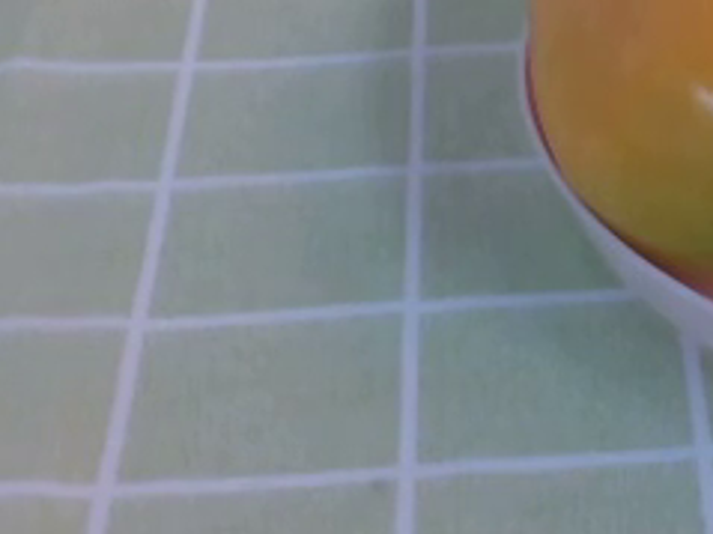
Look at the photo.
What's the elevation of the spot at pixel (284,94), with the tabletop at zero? 0 mm
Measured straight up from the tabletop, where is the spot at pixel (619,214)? 27 mm
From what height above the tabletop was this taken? 214 mm
